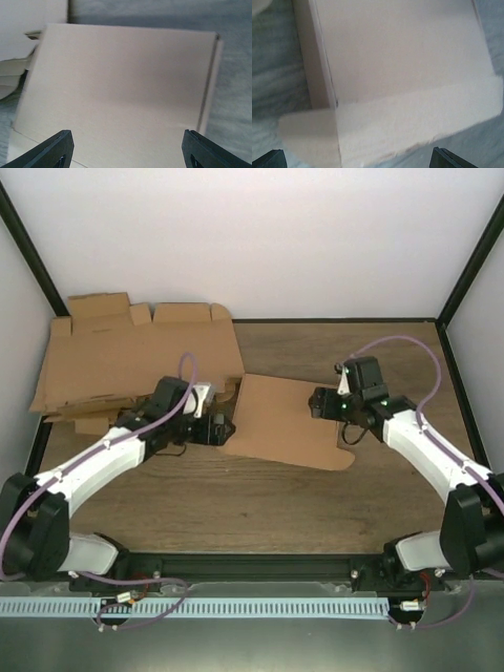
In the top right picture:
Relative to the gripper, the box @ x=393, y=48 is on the right.
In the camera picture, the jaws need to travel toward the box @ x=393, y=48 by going up.
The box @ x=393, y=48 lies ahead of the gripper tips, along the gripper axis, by one hundred twenty-six millimetres.
